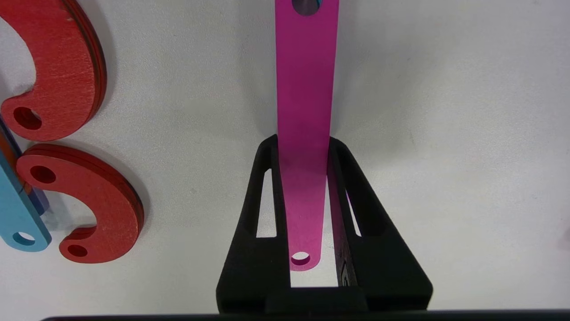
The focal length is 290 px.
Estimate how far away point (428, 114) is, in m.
0.12
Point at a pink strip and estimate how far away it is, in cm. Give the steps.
Pixel: (304, 111)
Opposite edges: (278, 135), (329, 135)
Apparent size = 329 - 278 = 51 px
Physical size ~ 1.9 cm
Distance from the camera = focal length * physical size / apparent size = 290 * 1.9 / 51 = 10.8 cm
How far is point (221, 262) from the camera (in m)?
0.17
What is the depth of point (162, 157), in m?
0.13
